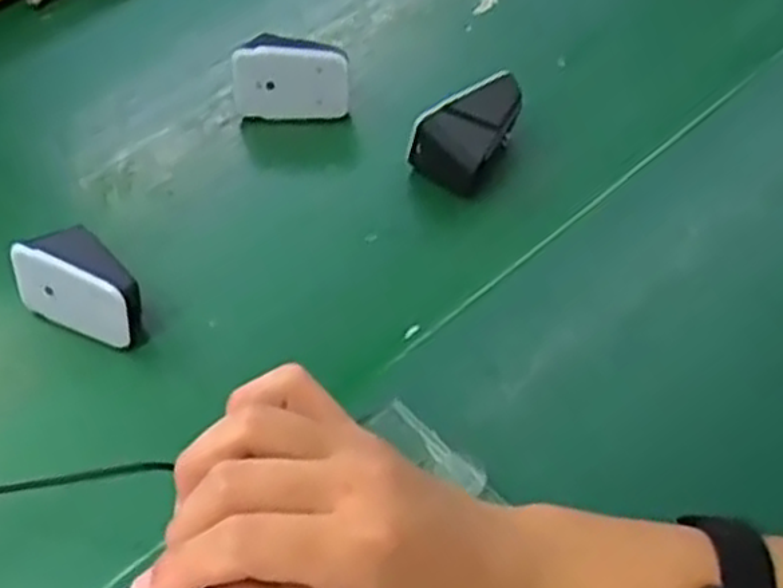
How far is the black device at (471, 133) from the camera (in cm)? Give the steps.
Endpoints: (508, 70), (441, 186)
Physical span ~ 7.6 cm
Span in the image = sqrt((508 - 441)**2 + (186 - 70)**2) = 134 px
Focal length ~ 940 px
Depth = focal length * physical span / span in the image = 940 * 7.6 / 134 = 53.3 cm
